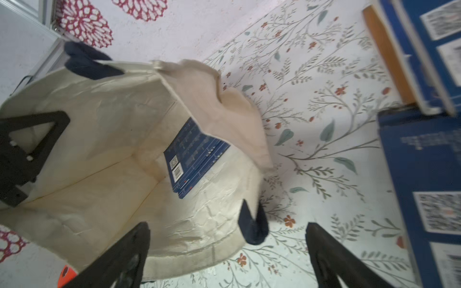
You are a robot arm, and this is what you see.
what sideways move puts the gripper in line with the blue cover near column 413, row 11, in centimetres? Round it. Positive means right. 16
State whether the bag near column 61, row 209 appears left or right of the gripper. left
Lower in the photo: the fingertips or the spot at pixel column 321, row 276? the spot at pixel column 321, row 276
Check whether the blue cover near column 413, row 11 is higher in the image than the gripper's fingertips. yes
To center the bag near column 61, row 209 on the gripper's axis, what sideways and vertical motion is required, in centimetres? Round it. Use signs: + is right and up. -25, -10
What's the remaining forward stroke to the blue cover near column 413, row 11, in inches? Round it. 4
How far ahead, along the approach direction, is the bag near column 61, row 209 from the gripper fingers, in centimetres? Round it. 10
